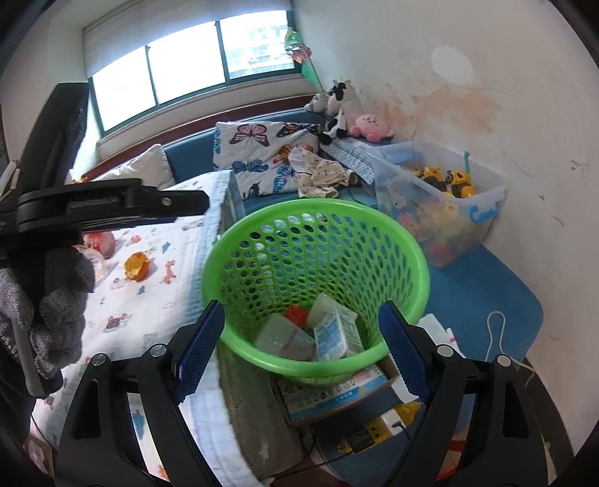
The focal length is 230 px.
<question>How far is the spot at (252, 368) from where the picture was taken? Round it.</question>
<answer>Approximately 24 cm.</answer>
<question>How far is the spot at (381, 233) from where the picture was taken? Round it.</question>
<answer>Approximately 33 cm.</answer>
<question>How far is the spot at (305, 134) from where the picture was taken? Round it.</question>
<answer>Approximately 119 cm.</answer>
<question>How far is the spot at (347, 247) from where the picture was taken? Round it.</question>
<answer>Approximately 39 cm.</answer>
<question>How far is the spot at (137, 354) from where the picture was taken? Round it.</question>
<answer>Approximately 19 cm.</answer>
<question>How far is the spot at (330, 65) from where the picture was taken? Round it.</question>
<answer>Approximately 122 cm.</answer>
